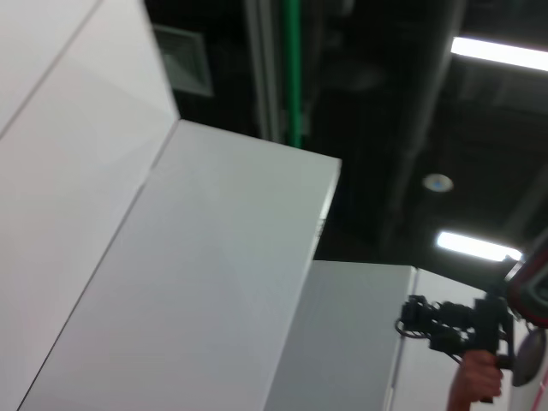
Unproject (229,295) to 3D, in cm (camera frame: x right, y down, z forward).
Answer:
(-7.3, 16.1, 95.9)

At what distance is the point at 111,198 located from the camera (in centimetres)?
98.3

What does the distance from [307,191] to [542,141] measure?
9.320ft

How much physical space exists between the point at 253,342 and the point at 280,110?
2.170 meters

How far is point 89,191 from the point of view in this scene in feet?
3.006

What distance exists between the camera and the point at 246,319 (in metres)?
0.939

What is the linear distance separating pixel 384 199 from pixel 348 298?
2.707 m

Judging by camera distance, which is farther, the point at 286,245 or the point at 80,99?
the point at 286,245

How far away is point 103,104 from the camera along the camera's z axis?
2.996 ft

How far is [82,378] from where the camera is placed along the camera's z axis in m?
0.857

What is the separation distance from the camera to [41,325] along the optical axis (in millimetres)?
851

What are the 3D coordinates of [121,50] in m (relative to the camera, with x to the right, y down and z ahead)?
(-0.261, -0.281, 0.931)

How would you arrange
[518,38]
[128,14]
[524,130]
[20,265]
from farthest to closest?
[524,130], [518,38], [128,14], [20,265]

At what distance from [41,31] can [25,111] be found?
11.7 cm

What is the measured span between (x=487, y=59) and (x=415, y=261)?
7.818ft

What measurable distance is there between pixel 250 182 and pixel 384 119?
2.587 metres

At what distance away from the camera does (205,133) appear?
47.22 inches

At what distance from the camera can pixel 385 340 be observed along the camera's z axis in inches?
57.50

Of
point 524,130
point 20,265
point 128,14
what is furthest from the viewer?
point 524,130

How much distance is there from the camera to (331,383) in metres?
1.428

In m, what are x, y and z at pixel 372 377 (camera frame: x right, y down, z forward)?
(0.280, 0.453, 1.409)

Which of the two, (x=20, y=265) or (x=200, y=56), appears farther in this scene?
(x=200, y=56)

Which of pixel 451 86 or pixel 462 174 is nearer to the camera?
pixel 451 86
